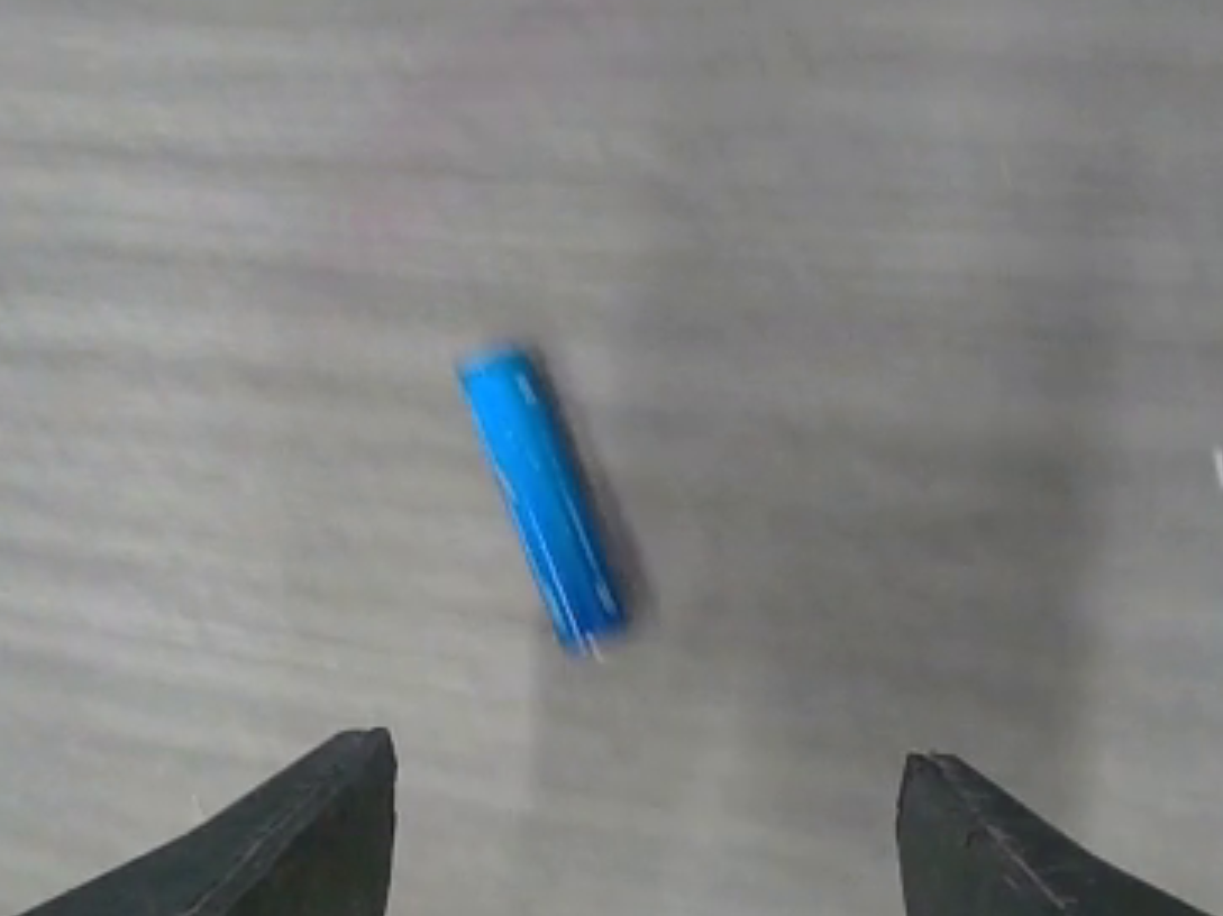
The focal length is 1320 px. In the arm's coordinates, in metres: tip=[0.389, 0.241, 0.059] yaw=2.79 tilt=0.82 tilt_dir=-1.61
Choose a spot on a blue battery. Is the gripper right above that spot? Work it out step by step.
Blue battery: pixel (507, 392)
Going straight down, the gripper lands at: (734, 718)
Error right in the picture ≈ -0.032 m
Error up in the picture ≈ 0.046 m
Picture right, in the arm's axes = (cos(yaw), sin(yaw)) = (cos(2.79), sin(2.79)) = (-0.939, 0.344)
Picture up, in the arm's axes = (-sin(yaw), cos(yaw)) = (-0.344, -0.939)
Move = error right · picture right + error up · picture up = -0.032 · (-0.939, 0.344) + 0.046 · (-0.344, -0.939) = (0.014, -0.054) m
New position = tip + move = (0.389, 0.241) + (0.014, -0.054) = (0.403, 0.187) m
Distance to move = √(0.014² + (-0.054)²) = 0.056 m
Lined up (within 0.02 m)? 0.056 ≥ 0.02, so no
